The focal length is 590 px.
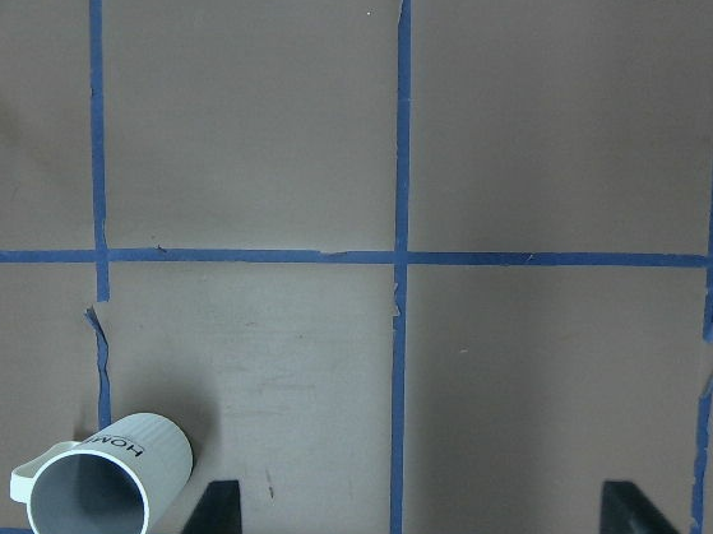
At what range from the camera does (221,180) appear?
1.544ft

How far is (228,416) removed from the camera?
0.482m

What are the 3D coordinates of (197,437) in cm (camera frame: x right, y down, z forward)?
(-13.1, 14.0, 48.5)

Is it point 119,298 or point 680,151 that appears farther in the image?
point 119,298

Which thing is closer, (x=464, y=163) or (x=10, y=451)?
(x=464, y=163)

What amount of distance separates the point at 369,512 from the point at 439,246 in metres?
0.224

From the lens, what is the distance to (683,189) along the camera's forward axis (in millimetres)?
446

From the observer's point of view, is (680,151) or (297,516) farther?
(297,516)

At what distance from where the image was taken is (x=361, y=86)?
0.459 meters

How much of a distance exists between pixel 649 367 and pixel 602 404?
46 millimetres

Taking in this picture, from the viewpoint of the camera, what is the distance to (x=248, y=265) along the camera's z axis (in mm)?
473

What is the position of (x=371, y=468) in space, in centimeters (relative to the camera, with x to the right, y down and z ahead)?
(1.2, 16.4, 47.6)

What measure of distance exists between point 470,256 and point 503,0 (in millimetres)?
194

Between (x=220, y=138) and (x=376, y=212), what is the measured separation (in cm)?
13.6

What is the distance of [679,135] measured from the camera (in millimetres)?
444

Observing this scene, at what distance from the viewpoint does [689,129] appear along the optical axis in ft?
1.455

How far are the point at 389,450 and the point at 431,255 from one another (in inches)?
6.35

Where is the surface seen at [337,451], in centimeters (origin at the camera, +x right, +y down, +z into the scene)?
(-1.6, 15.0, 47.7)

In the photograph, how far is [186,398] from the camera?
48.4cm

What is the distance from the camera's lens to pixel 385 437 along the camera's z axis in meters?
0.473

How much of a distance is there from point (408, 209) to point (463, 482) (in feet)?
0.734
